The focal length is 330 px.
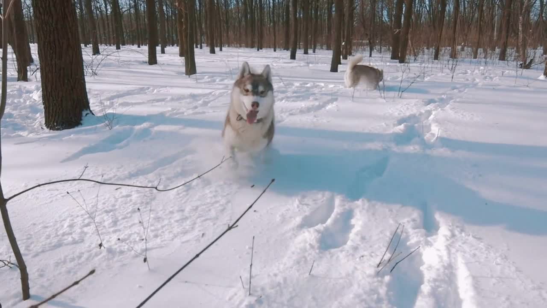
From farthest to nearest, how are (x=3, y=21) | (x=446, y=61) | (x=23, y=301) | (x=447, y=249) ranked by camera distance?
1. (x=446, y=61)
2. (x=447, y=249)
3. (x=23, y=301)
4. (x=3, y=21)

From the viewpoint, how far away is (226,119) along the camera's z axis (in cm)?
358

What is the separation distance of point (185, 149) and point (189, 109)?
6.40 ft

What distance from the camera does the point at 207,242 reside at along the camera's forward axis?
2.10 meters

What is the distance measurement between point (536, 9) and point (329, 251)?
30.9 meters

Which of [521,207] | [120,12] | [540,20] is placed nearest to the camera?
[521,207]

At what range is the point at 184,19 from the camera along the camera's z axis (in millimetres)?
9680

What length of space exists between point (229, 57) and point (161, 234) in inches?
634

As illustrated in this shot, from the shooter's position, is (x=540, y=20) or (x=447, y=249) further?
(x=540, y=20)

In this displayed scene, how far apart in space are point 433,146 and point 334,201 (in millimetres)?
1762

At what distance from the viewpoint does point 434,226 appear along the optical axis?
2299mm

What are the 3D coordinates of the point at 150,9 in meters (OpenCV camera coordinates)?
(-4.60, -5.38, 12.36)

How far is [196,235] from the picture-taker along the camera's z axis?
2.18 m

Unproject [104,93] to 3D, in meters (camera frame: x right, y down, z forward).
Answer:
(-3.49, -1.24, 6.82)

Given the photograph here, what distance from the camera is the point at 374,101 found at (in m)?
6.28

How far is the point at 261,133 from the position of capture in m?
3.33

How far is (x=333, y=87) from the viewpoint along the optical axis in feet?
25.8

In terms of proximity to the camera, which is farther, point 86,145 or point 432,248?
point 86,145

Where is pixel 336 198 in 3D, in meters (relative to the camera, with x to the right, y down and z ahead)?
(0.52, 0.37, 2.73)

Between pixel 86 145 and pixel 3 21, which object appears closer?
pixel 3 21

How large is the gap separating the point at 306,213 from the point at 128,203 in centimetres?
135

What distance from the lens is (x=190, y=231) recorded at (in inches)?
87.5

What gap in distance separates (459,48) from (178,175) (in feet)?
62.5
